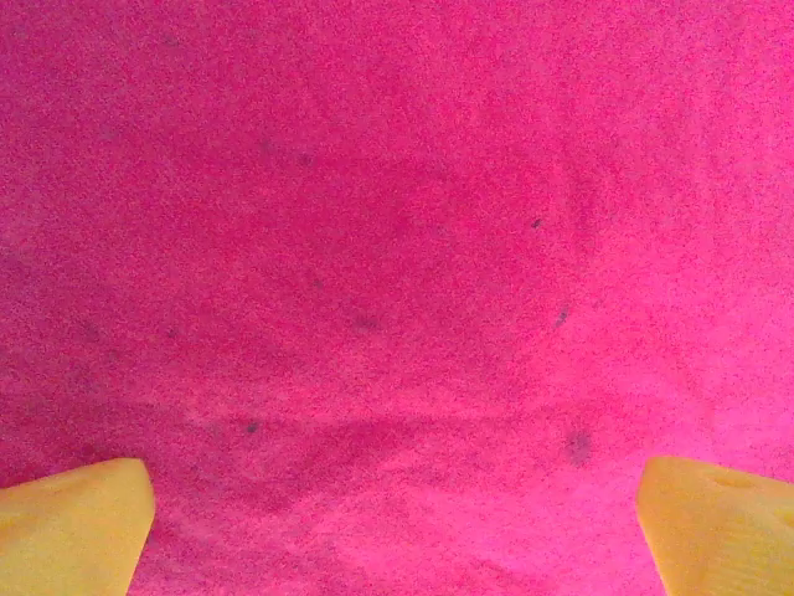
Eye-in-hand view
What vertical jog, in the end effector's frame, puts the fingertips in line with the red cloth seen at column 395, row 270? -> 3.3 cm up
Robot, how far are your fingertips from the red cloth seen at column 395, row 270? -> around 4.3 cm
